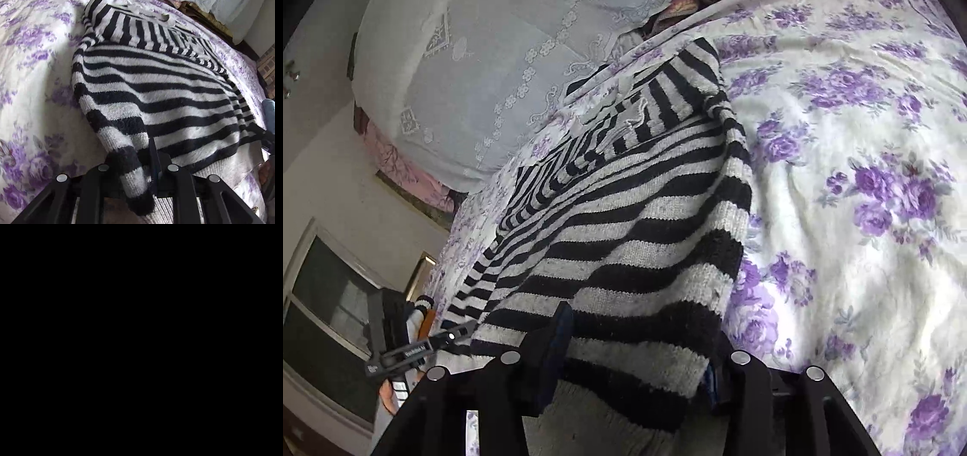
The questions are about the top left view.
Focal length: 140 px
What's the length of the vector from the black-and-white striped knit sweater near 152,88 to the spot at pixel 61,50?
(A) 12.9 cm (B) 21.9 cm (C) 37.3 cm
(A) 12.9 cm
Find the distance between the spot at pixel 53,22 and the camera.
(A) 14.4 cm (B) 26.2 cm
(A) 14.4 cm
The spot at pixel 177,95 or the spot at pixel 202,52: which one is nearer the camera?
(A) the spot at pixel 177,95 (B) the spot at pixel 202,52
(A) the spot at pixel 177,95
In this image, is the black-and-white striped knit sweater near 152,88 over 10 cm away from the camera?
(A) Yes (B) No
(A) Yes
